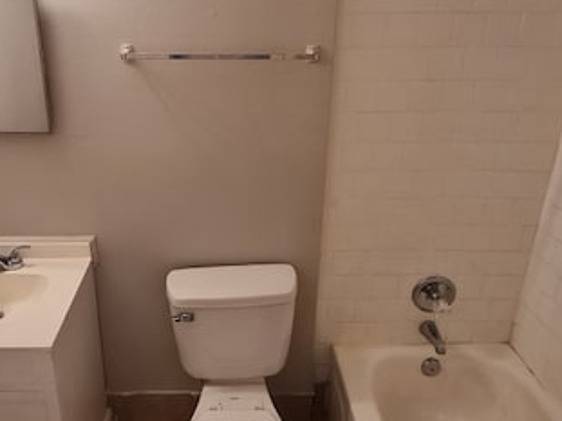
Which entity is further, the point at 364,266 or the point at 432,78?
the point at 364,266

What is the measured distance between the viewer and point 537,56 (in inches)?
57.8

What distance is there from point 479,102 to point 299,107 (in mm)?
580

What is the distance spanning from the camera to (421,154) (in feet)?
5.16

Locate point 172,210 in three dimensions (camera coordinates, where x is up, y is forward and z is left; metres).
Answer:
(0.01, 1.55, 0.38)

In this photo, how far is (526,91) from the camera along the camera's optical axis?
152cm

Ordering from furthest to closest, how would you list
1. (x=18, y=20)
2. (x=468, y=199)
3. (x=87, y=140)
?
(x=468, y=199)
(x=87, y=140)
(x=18, y=20)

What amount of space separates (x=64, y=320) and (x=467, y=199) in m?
1.34

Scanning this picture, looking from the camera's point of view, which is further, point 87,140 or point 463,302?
point 463,302

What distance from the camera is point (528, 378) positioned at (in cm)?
184

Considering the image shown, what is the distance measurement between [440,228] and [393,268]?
22 cm

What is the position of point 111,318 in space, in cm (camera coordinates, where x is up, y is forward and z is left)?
(-39, 173, 64)

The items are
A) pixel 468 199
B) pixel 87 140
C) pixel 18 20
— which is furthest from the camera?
pixel 468 199

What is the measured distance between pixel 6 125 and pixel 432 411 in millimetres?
1839

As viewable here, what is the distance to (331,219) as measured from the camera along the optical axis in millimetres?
1648

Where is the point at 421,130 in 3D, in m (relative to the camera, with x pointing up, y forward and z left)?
(0.27, 1.54, -0.45)

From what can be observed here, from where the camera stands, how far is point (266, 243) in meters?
1.64

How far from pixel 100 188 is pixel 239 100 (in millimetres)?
552

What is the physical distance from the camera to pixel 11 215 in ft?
4.88

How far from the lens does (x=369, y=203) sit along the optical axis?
163 centimetres

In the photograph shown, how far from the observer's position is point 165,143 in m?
1.44

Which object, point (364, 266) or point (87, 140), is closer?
point (87, 140)

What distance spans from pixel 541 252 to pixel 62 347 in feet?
5.19
